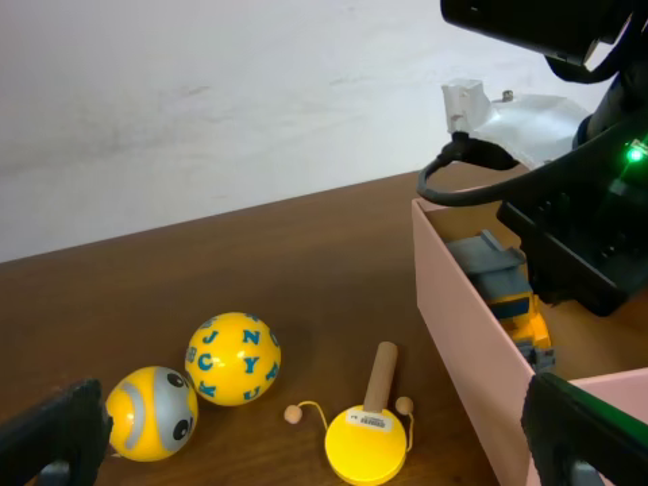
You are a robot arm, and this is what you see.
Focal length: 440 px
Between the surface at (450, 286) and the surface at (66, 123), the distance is 49.4 centimetres.
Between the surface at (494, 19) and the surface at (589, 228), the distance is 9.6 centimetres.
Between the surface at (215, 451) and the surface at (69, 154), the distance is 43.1 centimetres.
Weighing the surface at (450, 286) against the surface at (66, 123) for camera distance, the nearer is the surface at (450, 286).
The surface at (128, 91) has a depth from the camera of 51.8 centimetres.
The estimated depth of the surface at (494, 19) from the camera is 16.5 centimetres.
